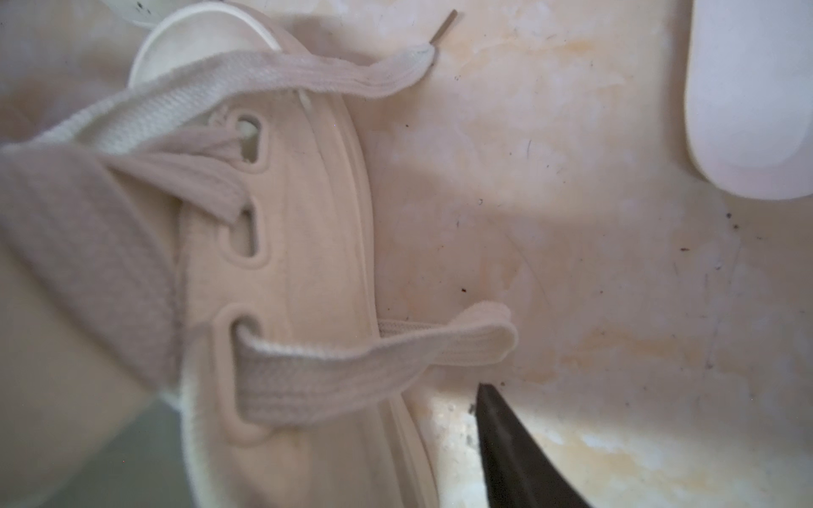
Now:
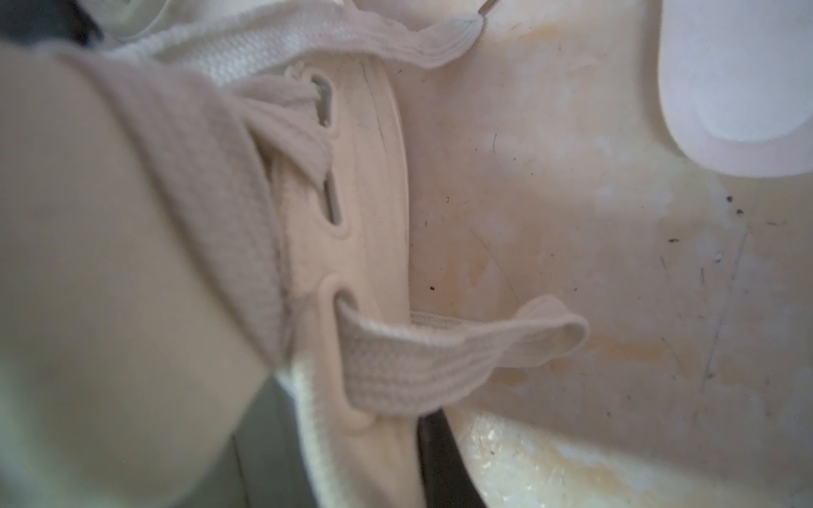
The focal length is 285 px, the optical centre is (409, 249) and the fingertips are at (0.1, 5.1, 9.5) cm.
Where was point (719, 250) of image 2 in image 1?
[719, 259]
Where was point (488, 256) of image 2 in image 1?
[521, 260]
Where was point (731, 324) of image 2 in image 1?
[728, 322]
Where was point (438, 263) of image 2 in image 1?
[470, 265]
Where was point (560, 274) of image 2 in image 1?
[588, 277]
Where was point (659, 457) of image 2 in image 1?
[669, 439]
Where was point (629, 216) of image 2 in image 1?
[648, 227]
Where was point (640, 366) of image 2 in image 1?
[655, 360]
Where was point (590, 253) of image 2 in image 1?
[615, 259]
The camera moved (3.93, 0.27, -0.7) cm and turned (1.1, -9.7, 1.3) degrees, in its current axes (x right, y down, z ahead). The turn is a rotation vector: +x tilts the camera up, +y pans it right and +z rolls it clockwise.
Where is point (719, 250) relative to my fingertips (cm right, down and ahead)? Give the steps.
Same point in image 1: (719, 259)
Lens distortion: small
Without the rotation = (719, 259) rotated by (-1.1, 9.7, -1.3) degrees = (850, 258)
Parallax in x = 850 − 719 = 131 px
Pixels from centre = 850 − 409 = 441 px
Depth = (focal length × move right − pixels from centre × move ahead) / parallax = (285 × 3.93 − 441 × (-0.7)) / 131 = (1120.05 − (-308.7)) / 131 = 1428.75 / 131 = 10.9 cm
Right of the camera = (x − centre x) × depth / focal length = (719 − 409) × 10.9 / 285 = 11.9 cm
Down from the camera = (y − centre y) × depth / focal length = (250 − 249) × 10.9 / 285 = 0.0 cm
Offset = (right, down, depth) − fingertips = (11.9, 0.0, 10.9) − (0.1, 5.1, 9.5) = (11.8, -5.1, 1.4) cm
If I closed now, would that point be between the fingertips? no
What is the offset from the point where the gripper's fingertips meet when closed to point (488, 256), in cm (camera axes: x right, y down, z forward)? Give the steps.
Same point in image 1: (521, 260)
Lens distortion: small
Without the rotation = (521, 260) rotated by (-1.1, 9.7, -1.3) degrees = (582, 263)
Parallax in x = 582 − 488 = 94 px
Pixels from centre = 582 − 409 = 173 px
Depth = (focal length × move right − pixels from centre × move ahead) / parallax = (285 × 3.93 − 173 × (-0.7)) / 94 = (1120.05 − (-121.1)) / 94 = 1241.15 / 94 = 13.2 cm
Right of the camera = (x − centre x) × depth / focal length = (488 − 409) × 13.2 / 285 = 3.7 cm
Down from the camera = (y − centre y) × depth / focal length = (256 − 249) × 13.2 / 285 = 0.3 cm
Offset = (right, down, depth) − fingertips = (3.7, 0.3, 13.2) − (0.1, 5.1, 9.5) = (3.6, -4.8, 3.7) cm
If I closed now, would that point be between the fingertips? no
